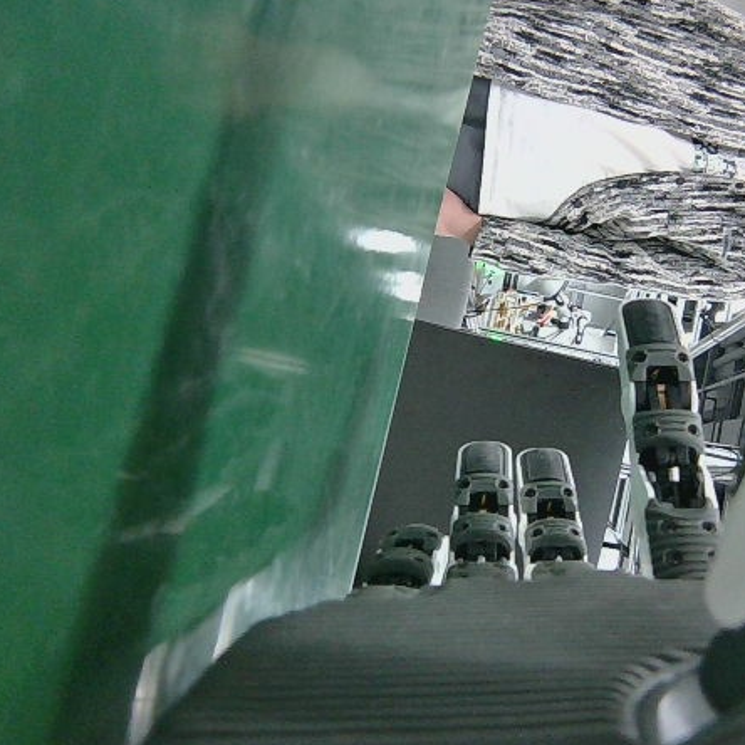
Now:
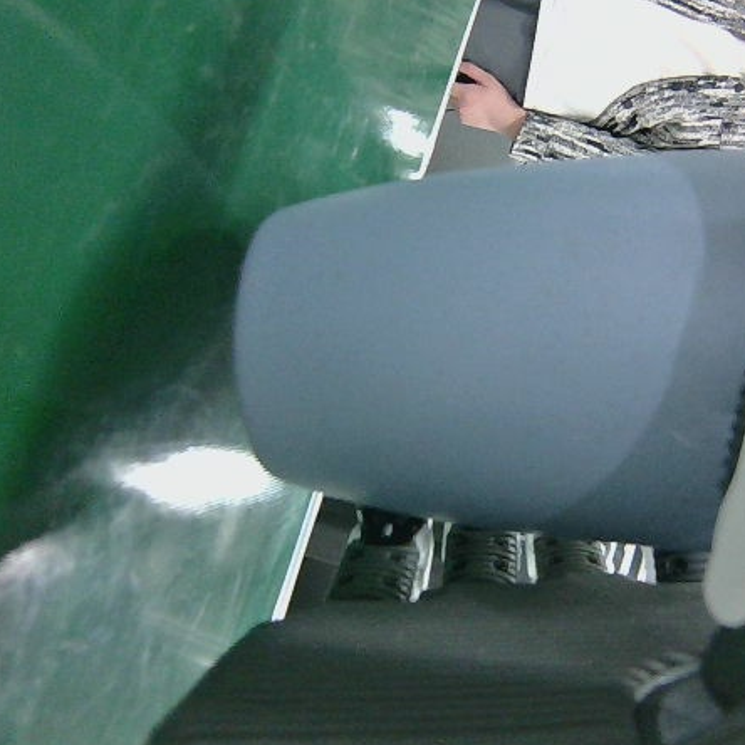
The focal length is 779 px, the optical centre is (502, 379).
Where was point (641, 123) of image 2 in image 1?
[592, 220]
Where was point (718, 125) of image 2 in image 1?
[665, 217]
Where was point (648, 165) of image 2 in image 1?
moved
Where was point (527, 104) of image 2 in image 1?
[482, 211]
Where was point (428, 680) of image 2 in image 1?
on the gripper
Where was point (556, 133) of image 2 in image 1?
[511, 236]
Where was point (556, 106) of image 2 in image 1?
[509, 210]
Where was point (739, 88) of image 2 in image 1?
[680, 181]
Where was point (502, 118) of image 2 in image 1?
[459, 225]
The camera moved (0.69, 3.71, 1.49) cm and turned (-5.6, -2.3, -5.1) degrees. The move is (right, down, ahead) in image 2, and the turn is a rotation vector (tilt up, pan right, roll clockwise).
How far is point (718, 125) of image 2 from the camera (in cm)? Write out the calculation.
Match in image 1: (665, 217)
Lens distortion: small
With the camera's turn undone = (665, 217) rotated by (5.6, 2.3, 5.1) degrees = (720, 151)
Disparity in y = 151 − 125 = 26 px
Pixels from centre = 151 − 379 = -228 px
Depth = (focal length × move down − pixels from centre × move ahead) ÷ disparity = (779 × 3.71 − (-228) × 1.49) ÷ 26 = (2890.09 − (-339.72)) ÷ 26 = 3229.81 ÷ 26 = 124.2 cm
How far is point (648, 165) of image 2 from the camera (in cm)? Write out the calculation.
Match in image 1: it moved, so can't triangulate
Depth ≈ 13.6 cm
